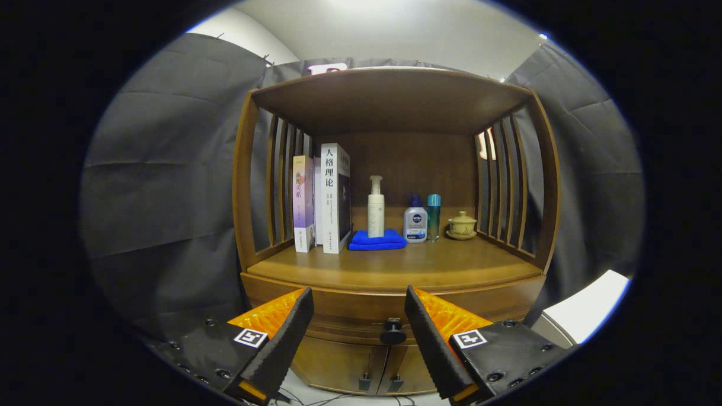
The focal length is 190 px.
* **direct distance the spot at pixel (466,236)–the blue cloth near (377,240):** 9.7 inches
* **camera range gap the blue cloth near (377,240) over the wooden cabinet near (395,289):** 7.4 inches
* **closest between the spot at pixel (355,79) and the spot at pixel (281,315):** the spot at pixel (281,315)
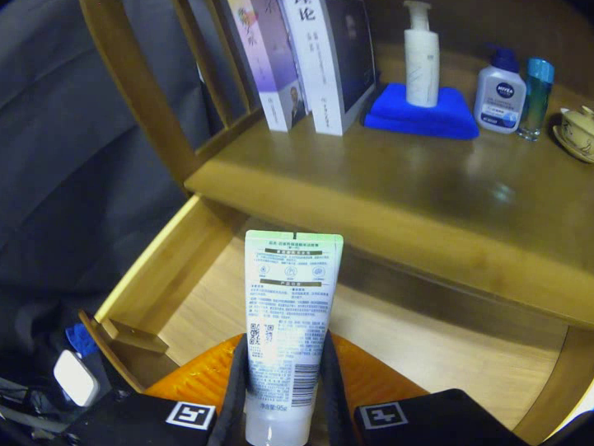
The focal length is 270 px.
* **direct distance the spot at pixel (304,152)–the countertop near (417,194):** 5.0 inches
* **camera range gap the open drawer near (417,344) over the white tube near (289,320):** 4.6 inches
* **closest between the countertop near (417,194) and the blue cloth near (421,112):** the countertop
